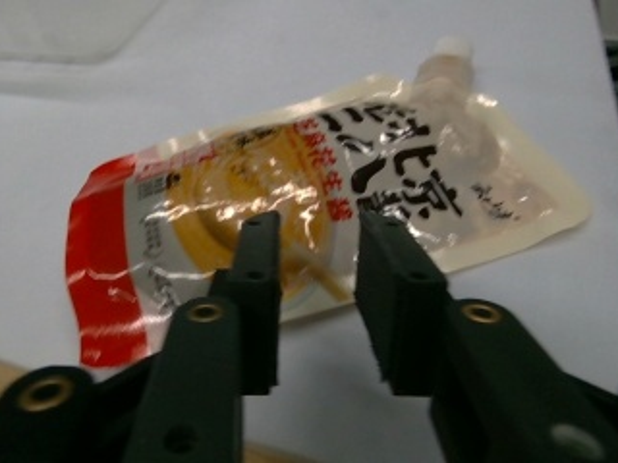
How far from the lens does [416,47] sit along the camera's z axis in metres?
0.21

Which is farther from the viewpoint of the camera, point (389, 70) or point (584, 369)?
point (389, 70)

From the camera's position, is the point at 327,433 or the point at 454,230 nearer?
the point at 327,433

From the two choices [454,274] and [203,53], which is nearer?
[454,274]

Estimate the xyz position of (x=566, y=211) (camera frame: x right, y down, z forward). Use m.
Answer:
(0.084, -0.007, 0.142)

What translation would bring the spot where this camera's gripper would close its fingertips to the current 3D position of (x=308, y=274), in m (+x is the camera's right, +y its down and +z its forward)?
(-0.002, 0.007, 0.016)

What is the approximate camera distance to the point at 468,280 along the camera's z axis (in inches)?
5.26

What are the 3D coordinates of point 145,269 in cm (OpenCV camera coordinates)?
(-5.1, 1.2, 12.8)

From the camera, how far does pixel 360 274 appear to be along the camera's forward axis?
0.10 metres

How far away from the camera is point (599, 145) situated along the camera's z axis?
0.523ft

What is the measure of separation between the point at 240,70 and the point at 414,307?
0.586 feet

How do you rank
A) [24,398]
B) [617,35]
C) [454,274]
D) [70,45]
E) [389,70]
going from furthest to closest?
1. [617,35]
2. [70,45]
3. [389,70]
4. [454,274]
5. [24,398]

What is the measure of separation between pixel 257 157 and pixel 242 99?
0.07m

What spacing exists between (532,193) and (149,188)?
0.427 ft

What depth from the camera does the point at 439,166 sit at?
5.79 inches

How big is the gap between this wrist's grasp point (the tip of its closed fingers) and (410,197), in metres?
0.04

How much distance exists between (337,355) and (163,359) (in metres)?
0.07

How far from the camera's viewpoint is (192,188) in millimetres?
135

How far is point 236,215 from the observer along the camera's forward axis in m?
0.13

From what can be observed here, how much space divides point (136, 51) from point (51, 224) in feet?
0.41

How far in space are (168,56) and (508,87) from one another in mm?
175

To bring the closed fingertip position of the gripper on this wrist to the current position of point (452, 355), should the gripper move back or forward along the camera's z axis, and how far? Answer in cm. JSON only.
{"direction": "back", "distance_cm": 4.6}

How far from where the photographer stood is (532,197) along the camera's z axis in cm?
14.7

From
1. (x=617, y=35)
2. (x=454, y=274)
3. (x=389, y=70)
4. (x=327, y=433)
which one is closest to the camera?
(x=327, y=433)

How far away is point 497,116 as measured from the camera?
0.17m

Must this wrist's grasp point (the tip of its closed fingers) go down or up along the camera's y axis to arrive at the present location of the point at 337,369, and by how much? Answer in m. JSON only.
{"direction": "down", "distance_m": 0.033}

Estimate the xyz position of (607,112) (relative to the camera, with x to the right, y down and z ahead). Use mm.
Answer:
(115, -46, 169)
